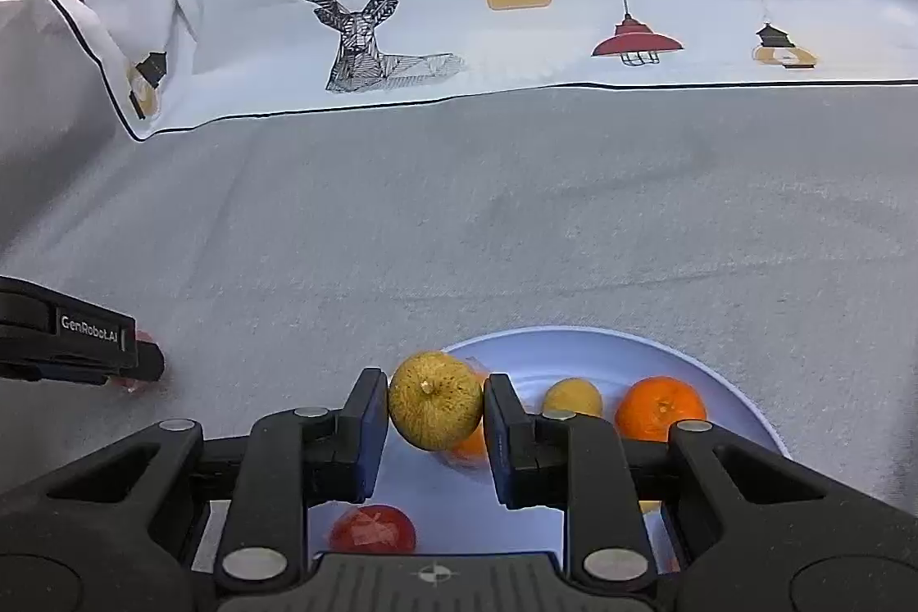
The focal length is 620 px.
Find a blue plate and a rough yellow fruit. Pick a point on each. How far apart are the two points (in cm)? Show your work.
Blue plate: at (453, 509), depth ≈ 24.0 cm
Rough yellow fruit: at (435, 394), depth ≈ 13.3 cm
Offset across the image ≈ 7.7 cm
Depth offset = 24.0 - 13.3 = 10.7 cm
Straight-line distance = √(offset across the image² + depth offset²) = √(7.7² + 10.7²) = 13.2 cm
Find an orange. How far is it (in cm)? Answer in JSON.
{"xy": [658, 401], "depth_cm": 23.2}
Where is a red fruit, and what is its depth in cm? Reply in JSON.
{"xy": [367, 531], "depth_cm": 21.1}
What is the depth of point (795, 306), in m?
0.290
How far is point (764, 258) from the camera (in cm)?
31.7
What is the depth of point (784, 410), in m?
0.248
